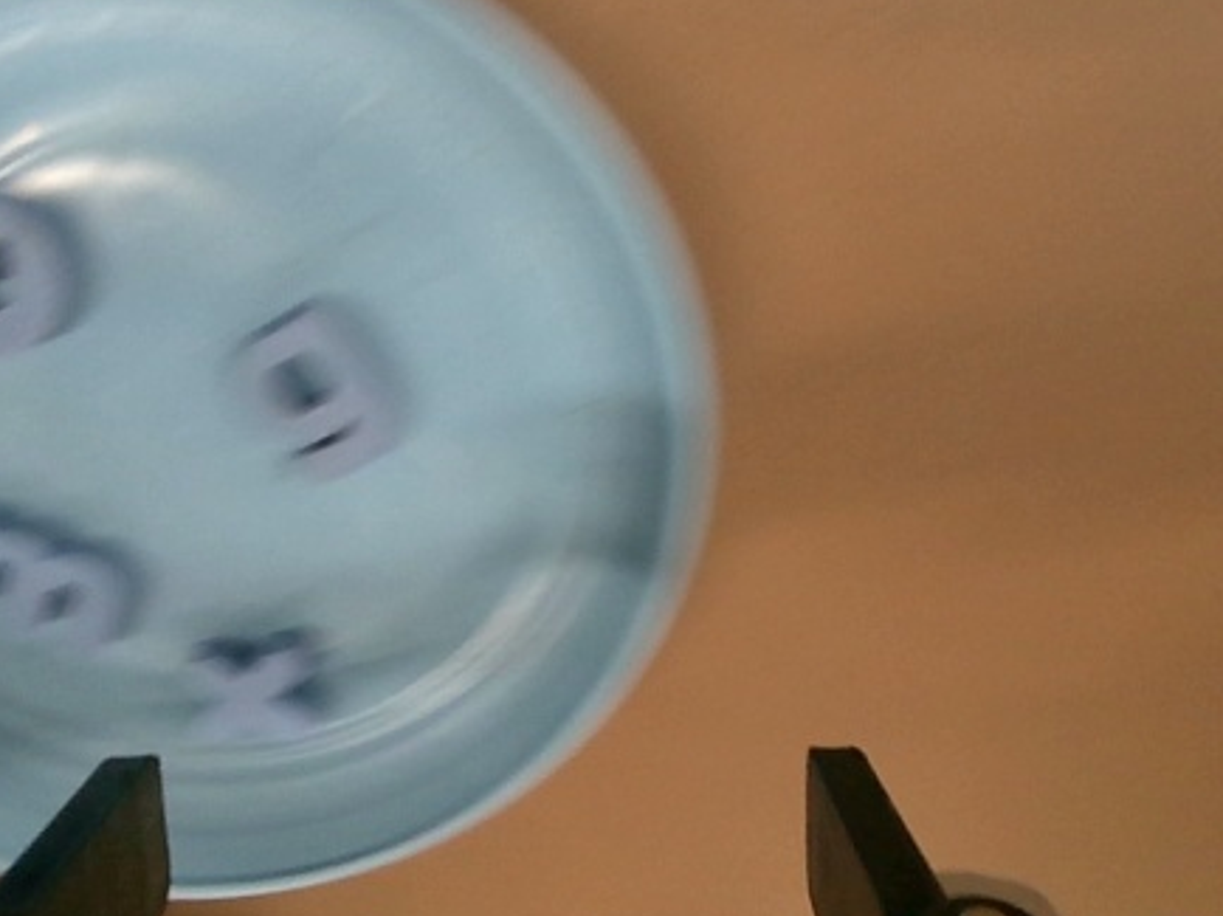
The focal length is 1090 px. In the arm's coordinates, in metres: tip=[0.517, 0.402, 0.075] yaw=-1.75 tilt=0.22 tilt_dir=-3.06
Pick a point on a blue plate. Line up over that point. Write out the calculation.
Blue plate: at (305, 494)
Where the gripper would land: (484, 545)
Gap right in the image ≈ -0.037 m
Gap up in the image ≈ 0.014 m
Image right, in the arm's axes = (cos(yaw), sin(yaw)) = (cos(-1.75), sin(-1.75)) = (-0.178, -0.984)
Image up, in the arm's axes = (-sin(yaw), cos(yaw)) = (0.984, -0.178)
Move = gap right · image right + gap up · image up = -0.037 · (-0.178, -0.984) + 0.014 · (0.984, -0.178) = (0.020, 0.034) m
Target = tip + move = (0.517, 0.402) + (0.020, 0.034) = (0.537, 0.436) m
Distance to move = √(0.020² + 0.034²) = 0.039 m
Lined up before the move (within 0.02 m)? 0.039 ≥ 0.02, so no
